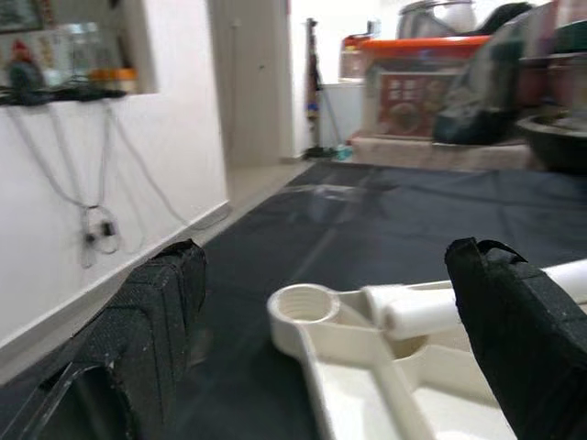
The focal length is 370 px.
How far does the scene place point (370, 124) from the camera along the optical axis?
1.186 meters

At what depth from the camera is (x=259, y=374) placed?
0.284 meters

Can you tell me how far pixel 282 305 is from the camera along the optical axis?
1.004 ft

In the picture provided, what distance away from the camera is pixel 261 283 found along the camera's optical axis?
1.319ft

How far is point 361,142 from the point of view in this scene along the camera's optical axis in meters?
1.165

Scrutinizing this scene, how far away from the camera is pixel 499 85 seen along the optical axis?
1.040 metres

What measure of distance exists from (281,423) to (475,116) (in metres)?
1.050

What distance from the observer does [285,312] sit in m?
0.303

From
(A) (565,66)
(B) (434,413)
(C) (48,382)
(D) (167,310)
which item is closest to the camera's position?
(C) (48,382)

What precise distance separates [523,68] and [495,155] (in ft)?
0.826

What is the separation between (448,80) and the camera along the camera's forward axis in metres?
1.048

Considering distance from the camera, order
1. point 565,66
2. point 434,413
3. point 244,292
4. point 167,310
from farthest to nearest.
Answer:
point 565,66
point 244,292
point 434,413
point 167,310

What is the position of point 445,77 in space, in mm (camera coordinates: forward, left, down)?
(1049, -427, -393)

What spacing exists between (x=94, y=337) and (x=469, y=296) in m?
0.081

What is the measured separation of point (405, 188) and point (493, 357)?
64.0 centimetres

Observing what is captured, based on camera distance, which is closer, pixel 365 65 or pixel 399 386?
pixel 399 386

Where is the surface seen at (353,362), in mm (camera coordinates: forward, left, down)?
(246, -39, 96)

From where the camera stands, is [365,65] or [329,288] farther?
[365,65]

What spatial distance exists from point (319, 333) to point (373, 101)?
3.331 ft

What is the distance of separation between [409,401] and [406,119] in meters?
1.033

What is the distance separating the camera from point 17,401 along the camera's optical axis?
0.861 ft

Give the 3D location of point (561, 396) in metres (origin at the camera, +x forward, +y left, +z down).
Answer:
(0.063, -0.045, 0.030)

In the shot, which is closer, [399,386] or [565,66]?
[399,386]
